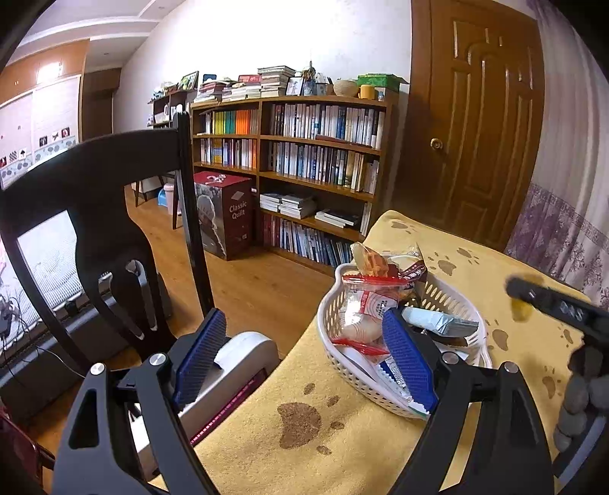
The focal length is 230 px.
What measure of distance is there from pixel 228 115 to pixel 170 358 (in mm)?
1939

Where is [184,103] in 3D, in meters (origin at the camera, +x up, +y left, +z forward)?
(1.586, 1.280, 1.949)

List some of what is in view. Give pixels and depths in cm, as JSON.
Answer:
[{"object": "orange-filled wrapper", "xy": [369, 261], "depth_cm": 21.4}, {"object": "yellow paw-print cloth", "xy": [343, 438], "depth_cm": 15.2}, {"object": "full bookshelf", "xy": [305, 152], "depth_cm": 137.2}, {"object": "brown door", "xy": [476, 114], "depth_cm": 86.4}, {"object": "red-and-white bag", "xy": [365, 305], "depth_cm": 17.5}, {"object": "white slotted basket", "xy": [354, 366], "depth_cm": 14.5}]

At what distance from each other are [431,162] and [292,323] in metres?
1.201

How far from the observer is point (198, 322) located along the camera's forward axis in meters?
1.127

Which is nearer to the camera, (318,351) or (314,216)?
(318,351)

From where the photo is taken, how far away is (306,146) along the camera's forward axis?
1348 mm

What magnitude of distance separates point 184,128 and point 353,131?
1.037 m

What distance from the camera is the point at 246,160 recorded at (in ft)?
5.374

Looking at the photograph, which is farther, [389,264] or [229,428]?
[389,264]

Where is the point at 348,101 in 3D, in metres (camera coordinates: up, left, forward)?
(0.762, -0.236, 1.021)

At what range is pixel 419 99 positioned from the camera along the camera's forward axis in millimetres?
1006

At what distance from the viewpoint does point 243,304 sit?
1.284 meters

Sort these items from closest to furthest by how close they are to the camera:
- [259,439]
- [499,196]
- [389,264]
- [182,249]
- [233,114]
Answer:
[259,439], [389,264], [499,196], [233,114], [182,249]

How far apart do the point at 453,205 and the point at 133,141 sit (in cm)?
148.3

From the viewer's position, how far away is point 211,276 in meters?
1.467

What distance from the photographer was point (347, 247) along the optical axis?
57.94 inches

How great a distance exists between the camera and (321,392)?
0.184 meters
